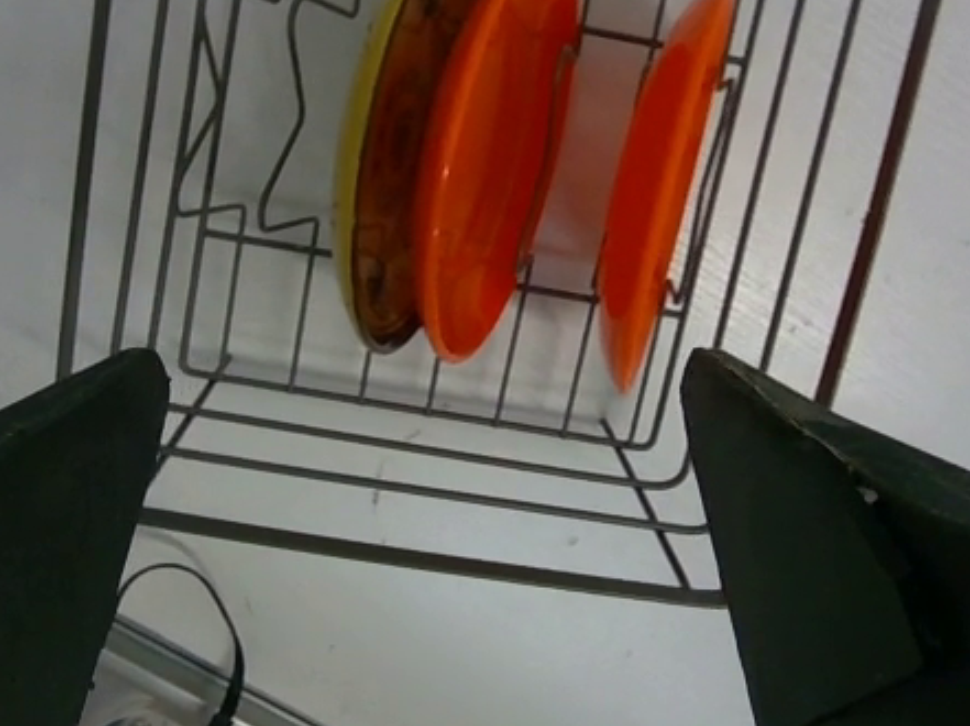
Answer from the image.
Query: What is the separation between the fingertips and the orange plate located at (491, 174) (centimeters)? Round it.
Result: 13 cm.
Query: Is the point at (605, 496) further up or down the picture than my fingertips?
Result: Down.
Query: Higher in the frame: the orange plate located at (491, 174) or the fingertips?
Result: The orange plate located at (491, 174).
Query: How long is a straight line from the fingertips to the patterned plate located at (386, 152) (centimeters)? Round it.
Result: 11 cm.
